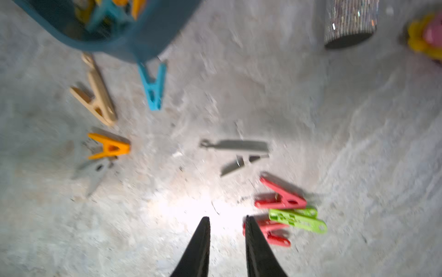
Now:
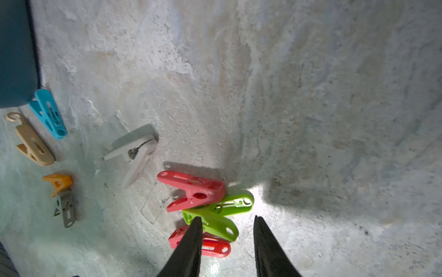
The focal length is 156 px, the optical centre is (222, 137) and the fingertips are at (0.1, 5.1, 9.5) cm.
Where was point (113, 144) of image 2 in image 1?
[219, 141]
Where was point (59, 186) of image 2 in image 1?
[113, 151]
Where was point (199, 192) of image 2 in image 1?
[293, 200]
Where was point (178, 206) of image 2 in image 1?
[270, 205]
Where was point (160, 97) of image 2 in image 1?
[283, 130]
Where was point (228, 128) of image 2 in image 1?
[320, 167]
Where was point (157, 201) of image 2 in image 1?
[236, 197]
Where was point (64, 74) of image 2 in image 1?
[198, 67]
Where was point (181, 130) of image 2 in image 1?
[288, 156]
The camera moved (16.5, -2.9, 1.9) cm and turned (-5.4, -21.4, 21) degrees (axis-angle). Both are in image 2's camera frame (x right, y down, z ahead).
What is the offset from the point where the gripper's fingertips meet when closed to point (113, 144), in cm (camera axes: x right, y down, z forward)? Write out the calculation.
Same point in image 1: (219, 141)
Lens distortion: small
Without the rotation = (219, 141) rotated by (5.4, 21.4, -21) degrees = (277, 116)
Shift in x = 277 - 113 = 164 px
Pixels from centre = 277 - 222 = 55 px
Depth = (focal length * move right - pixels from centre * move ahead) / shift = (156 * 16.5 - 55 * 1.9) / 164 = (2574 - 104.5) / 164 = 2469.5 / 164 = 15.1 cm
Right of the camera ≈ -10.7 cm
Down from the camera ≈ 0.6 cm
From the fingertips = (right, down, depth) - fingertips = (-10.7, 0.6, 15.1) - (0.1, 5.1, 9.5) = (-10.8, -4.5, 5.6) cm
Between the fingers? no
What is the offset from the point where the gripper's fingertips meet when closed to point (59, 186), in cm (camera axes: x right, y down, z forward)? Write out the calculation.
Same point in image 1: (113, 151)
Lens distortion: small
Without the rotation = (113, 151) rotated by (5.4, 21.4, -21) degrees = (191, 158)
Shift in x = 191 - 59 = 132 px
Pixels from centre = 191 - 222 = -31 px
Depth = (focal length * move right - pixels from centre * move ahead) / shift = (156 * 16.5 - (-31) * 1.9) / 132 = (2574 - (-58.9)) / 132 = 2632.9 / 132 = 19.9 cm
Right of the camera ≈ -21.0 cm
Down from the camera ≈ 6.0 cm
From the fingertips = (right, down, depth) - fingertips = (-21.0, 6.0, 19.9) - (0.1, 5.1, 9.5) = (-21.1, 0.9, 10.4) cm
Between the fingers? no
